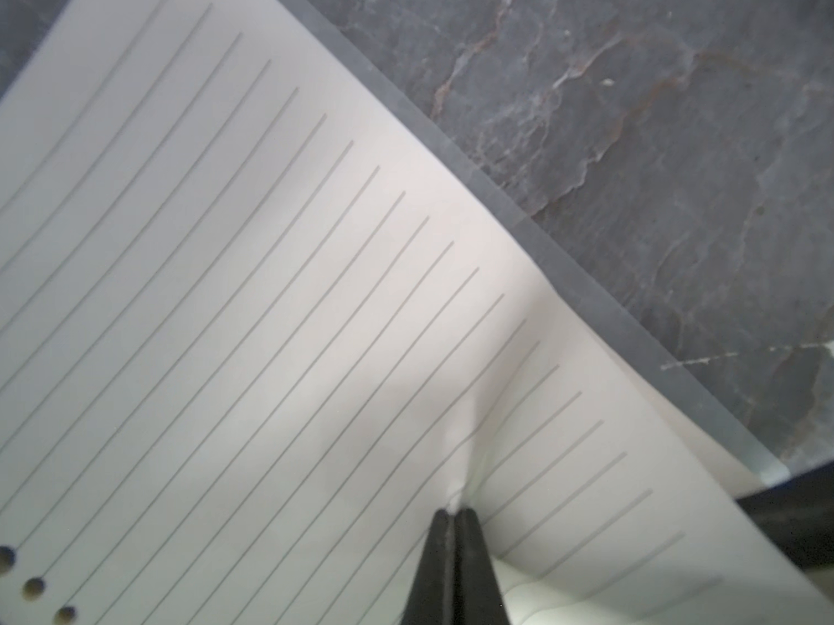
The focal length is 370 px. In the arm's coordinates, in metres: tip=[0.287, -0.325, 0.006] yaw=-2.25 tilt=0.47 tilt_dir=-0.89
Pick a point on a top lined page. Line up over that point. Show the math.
Top lined page: at (215, 320)
Where the gripper would land: (456, 522)
Gap right in the image: about -0.057 m
Gap up in the image: about 0.049 m
Image right, in the arm's axes = (cos(yaw), sin(yaw)) = (cos(-2.25), sin(-2.25)) = (-0.628, -0.778)
Image up, in the arm's axes = (-sin(yaw), cos(yaw)) = (0.778, -0.628)
Move = gap right * image right + gap up * image up = -0.057 * (-0.628, -0.778) + 0.049 * (0.778, -0.628) = (0.074, 0.014) m
Target = tip + move = (0.287, -0.325) + (0.074, 0.014) = (0.361, -0.311) m
Length of the move = sqrt(0.074^2 + 0.014^2) = 0.075 m
Lined up before moving (within 0.02 m)? 0.075 >= 0.02, so no
